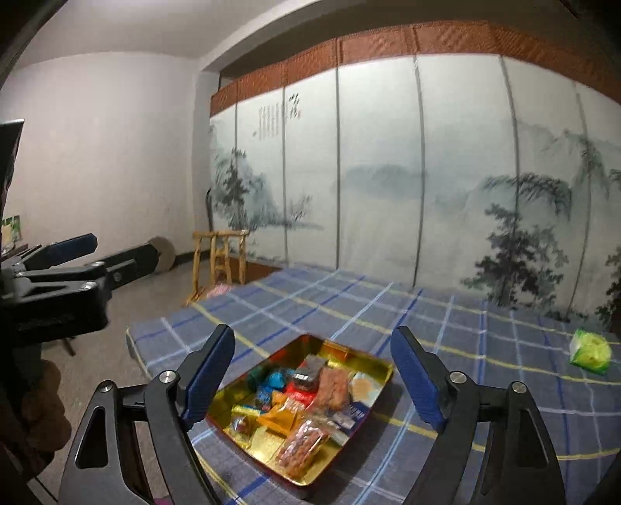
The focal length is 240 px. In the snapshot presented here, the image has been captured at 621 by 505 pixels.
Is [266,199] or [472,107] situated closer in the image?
[472,107]

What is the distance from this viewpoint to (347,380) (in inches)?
11.97

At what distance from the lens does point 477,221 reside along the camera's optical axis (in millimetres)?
928

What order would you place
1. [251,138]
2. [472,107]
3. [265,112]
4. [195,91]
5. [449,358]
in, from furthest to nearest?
[195,91] → [251,138] → [265,112] → [472,107] → [449,358]

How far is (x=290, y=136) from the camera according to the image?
1.509 m

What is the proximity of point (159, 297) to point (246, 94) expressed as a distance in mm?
2082

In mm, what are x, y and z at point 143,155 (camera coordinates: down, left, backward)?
(-1354, 2115, -2226)

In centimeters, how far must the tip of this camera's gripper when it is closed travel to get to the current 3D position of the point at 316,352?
31.6

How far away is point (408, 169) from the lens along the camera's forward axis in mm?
1090

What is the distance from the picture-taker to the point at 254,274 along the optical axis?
210.2 centimetres

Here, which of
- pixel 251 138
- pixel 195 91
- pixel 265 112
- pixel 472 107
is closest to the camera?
pixel 472 107

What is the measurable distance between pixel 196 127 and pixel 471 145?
3264 mm

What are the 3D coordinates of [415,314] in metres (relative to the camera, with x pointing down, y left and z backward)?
(0.131, -0.266, -0.564)

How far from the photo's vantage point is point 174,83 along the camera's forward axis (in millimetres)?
2164

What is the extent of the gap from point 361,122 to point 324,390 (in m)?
1.331

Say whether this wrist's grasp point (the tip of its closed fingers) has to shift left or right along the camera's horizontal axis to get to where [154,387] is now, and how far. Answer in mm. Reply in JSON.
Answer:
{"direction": "left", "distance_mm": 60}

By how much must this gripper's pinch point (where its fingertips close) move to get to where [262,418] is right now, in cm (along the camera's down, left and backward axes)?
(16.6, 6.5, -13.2)

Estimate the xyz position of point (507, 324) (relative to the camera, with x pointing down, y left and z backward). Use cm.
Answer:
(16.2, -52.2, -46.2)

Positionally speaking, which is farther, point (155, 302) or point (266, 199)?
point (155, 302)

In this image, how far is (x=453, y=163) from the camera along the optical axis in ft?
3.060

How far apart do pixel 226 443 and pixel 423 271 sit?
3.923ft

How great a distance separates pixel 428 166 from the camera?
1.021 m

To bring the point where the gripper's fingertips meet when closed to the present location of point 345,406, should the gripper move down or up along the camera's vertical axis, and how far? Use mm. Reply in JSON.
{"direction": "down", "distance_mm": 151}

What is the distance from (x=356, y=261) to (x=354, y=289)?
722 millimetres

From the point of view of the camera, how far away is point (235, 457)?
216 millimetres

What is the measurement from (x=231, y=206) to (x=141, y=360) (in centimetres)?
185.8

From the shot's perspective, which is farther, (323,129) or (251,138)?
(251,138)
